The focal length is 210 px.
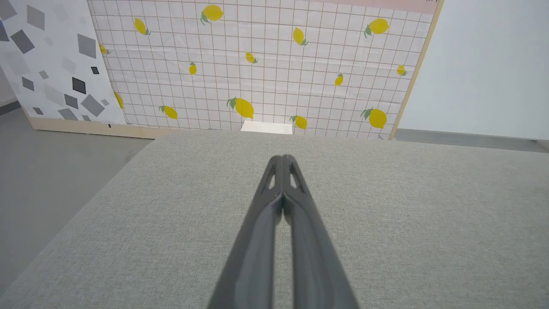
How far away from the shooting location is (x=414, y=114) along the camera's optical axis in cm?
102.3

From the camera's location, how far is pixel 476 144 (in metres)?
1.089

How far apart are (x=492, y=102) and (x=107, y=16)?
168.4cm

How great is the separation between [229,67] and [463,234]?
0.791 m

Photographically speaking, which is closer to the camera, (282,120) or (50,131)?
(282,120)

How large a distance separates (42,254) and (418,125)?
1316mm

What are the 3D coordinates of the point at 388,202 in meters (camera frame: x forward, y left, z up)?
(0.265, -0.147, -0.070)

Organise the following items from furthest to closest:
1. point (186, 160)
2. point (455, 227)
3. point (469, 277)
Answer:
point (186, 160)
point (455, 227)
point (469, 277)

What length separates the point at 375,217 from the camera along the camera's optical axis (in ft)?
0.798

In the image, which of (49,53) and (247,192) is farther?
(49,53)

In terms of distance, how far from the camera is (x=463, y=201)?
0.894 feet

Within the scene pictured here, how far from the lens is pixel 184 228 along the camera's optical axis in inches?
8.91

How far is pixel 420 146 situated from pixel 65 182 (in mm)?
1107

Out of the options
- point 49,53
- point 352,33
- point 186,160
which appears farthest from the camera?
point 49,53

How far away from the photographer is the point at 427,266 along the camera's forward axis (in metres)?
0.193

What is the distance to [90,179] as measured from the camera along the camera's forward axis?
0.764 m

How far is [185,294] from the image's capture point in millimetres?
173

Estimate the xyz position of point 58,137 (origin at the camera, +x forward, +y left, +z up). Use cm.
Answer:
(98.0, 103.4, 4.7)

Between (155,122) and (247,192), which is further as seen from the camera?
(155,122)

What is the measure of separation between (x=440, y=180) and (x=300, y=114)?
61.6cm

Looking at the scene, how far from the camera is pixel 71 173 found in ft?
2.571

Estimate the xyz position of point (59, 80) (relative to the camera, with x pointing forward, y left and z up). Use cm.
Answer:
(84.9, 89.7, 28.0)

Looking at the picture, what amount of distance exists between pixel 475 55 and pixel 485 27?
0.110 metres
